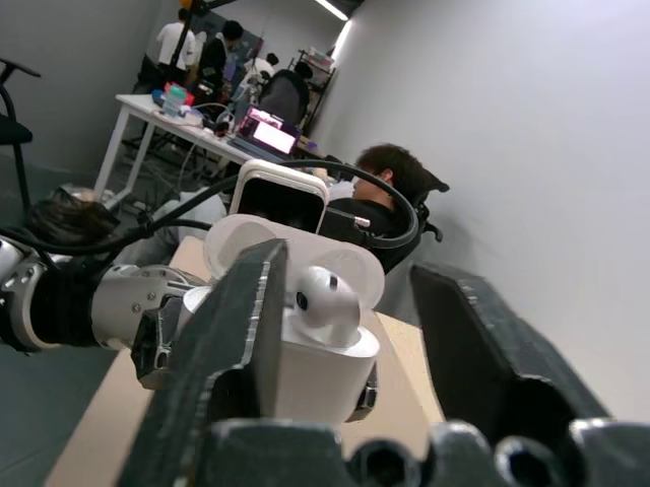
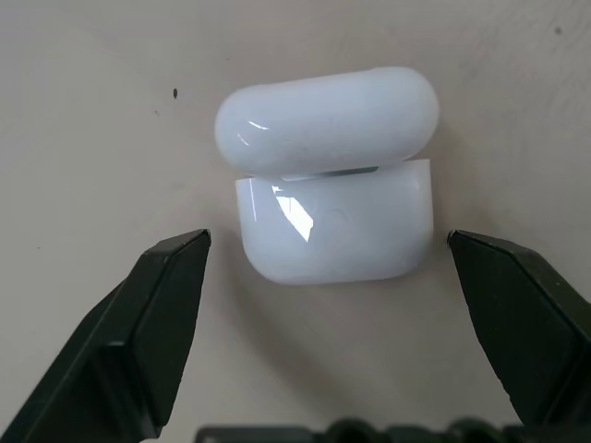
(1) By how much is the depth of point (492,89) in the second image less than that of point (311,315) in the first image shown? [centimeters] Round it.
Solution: 2 centimeters
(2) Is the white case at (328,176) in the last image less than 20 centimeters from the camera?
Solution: yes
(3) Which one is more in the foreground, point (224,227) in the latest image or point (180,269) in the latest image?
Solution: point (180,269) in the latest image
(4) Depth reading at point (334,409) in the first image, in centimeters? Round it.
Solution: about 13 centimeters
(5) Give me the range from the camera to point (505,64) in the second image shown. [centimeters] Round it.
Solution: about 10 centimeters
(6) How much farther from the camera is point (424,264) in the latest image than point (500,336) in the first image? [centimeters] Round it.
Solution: 3 centimeters
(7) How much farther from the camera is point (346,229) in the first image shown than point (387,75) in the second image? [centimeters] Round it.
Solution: 16 centimeters
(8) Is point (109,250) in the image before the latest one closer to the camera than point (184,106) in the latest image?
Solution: no
